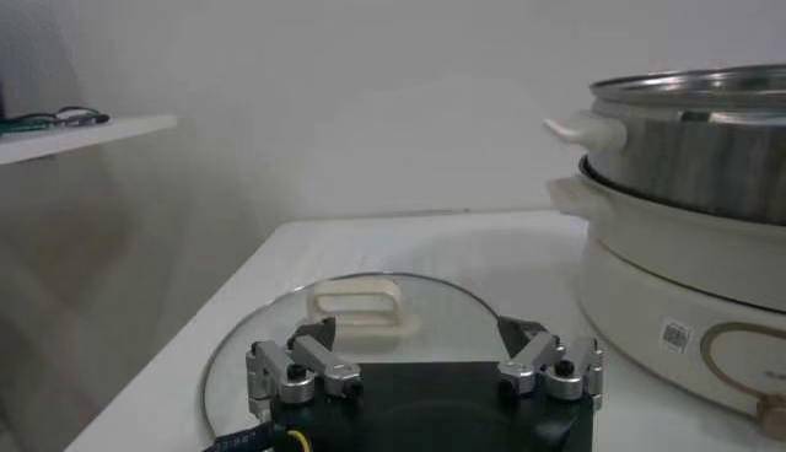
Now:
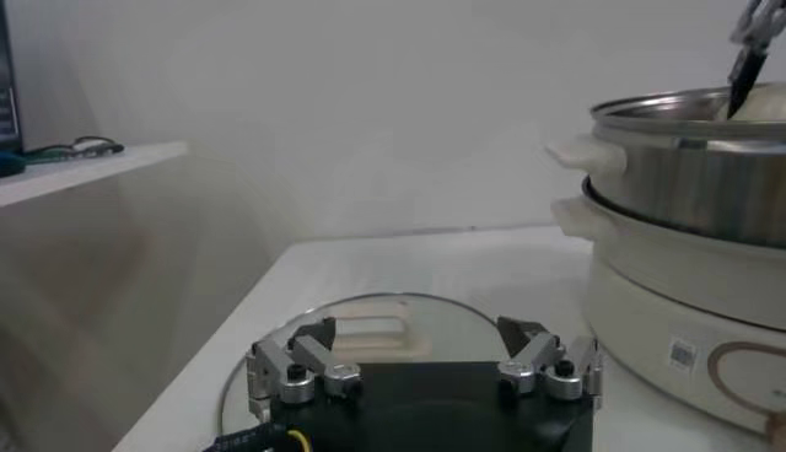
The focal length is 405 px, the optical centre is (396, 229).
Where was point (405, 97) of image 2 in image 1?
[402, 74]
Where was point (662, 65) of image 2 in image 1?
[665, 47]
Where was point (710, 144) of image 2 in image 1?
[713, 116]
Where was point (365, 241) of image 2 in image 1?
[357, 221]
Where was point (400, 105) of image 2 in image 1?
[396, 82]
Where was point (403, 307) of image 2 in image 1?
[393, 284]
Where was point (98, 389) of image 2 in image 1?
[87, 367]
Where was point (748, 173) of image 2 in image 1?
[753, 147]
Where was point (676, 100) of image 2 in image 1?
[678, 80]
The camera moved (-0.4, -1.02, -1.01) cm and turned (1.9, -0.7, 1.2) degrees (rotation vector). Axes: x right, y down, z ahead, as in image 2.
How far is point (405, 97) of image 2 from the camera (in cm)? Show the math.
In image 1: (402, 74)
Lens distortion: small
Without the rotation = (402, 74) rotated by (-1.9, 0.7, -1.2) degrees = (404, 89)
Disparity in y = 89 − 97 = -8 px, too small to triangulate
Depth ≈ 65.3 cm
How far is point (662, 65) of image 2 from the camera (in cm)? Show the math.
In image 1: (665, 47)
Lens distortion: small
Without the rotation = (665, 47) rotated by (-1.9, 0.7, -1.2) degrees = (665, 56)
Disparity in y = 56 − 65 = -9 px, too small to triangulate
Depth ≈ 60.3 cm
